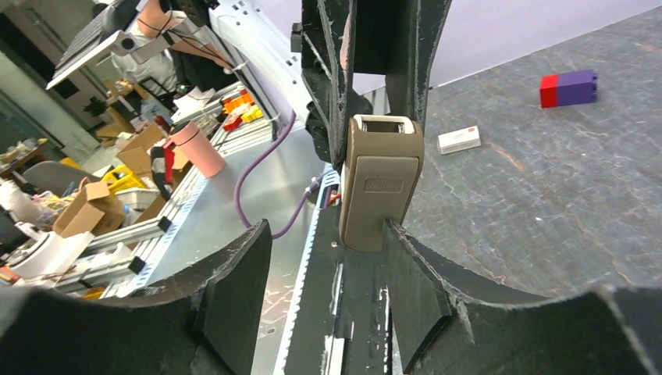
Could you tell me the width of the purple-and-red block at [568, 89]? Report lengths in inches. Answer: 1.7 in
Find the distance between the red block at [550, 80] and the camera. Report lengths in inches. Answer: 18.0 in
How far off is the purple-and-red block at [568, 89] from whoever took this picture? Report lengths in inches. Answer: 17.2 in
